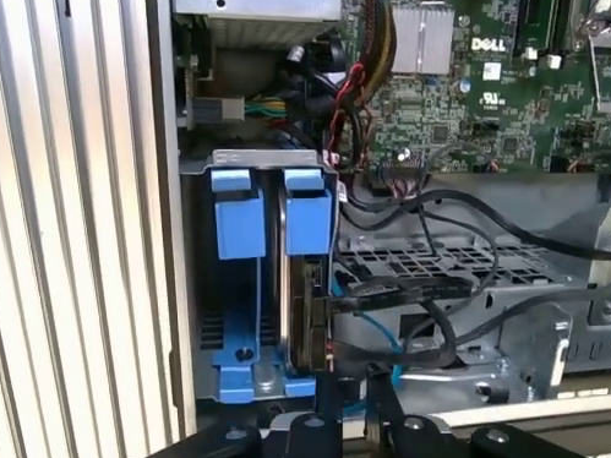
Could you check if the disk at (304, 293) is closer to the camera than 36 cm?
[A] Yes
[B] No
A
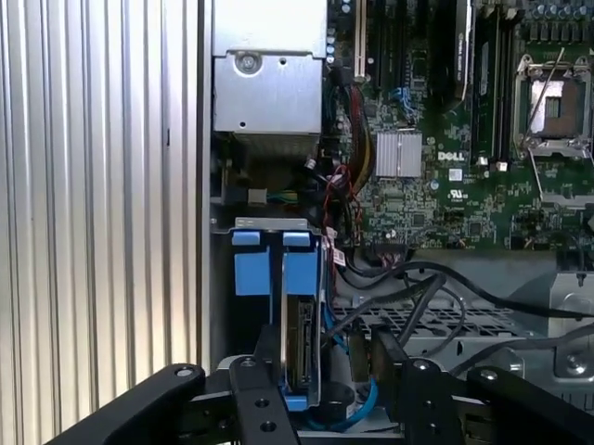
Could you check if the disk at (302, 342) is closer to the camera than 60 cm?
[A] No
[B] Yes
B
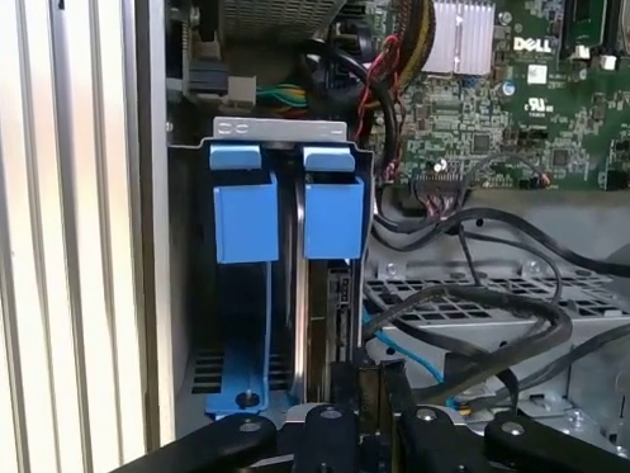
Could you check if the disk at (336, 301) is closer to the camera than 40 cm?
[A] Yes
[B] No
A
